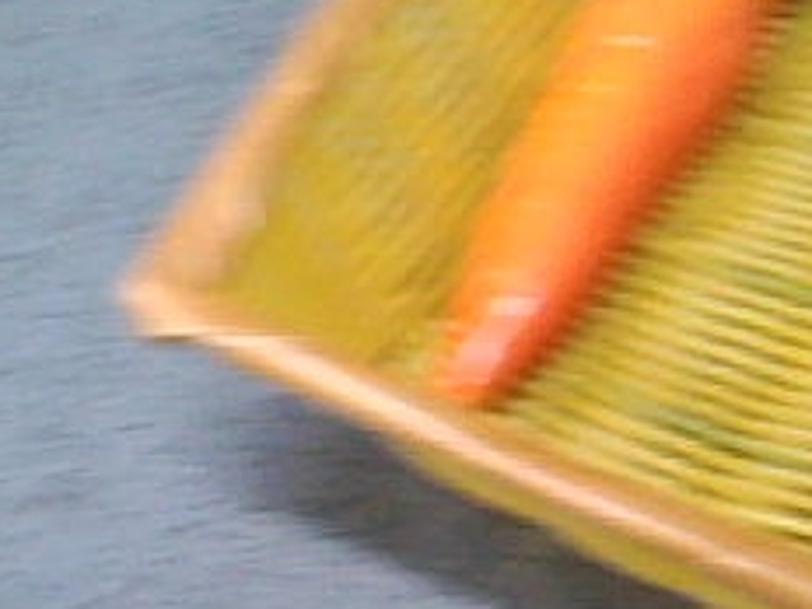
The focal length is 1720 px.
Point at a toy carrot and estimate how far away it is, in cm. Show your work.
Position in the image: (666, 33)
Endpoints: (578, 10), (729, 104)
Size in the image = √((729 - 578)² + (104 - 10)²) = 178 px
Physical size ≈ 4.0 cm
Depth = focal length × physical size / size in the image = 1720 × 4.0 / 178 = 38.7 cm
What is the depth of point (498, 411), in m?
0.358
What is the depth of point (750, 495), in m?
0.349
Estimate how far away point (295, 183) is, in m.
0.333
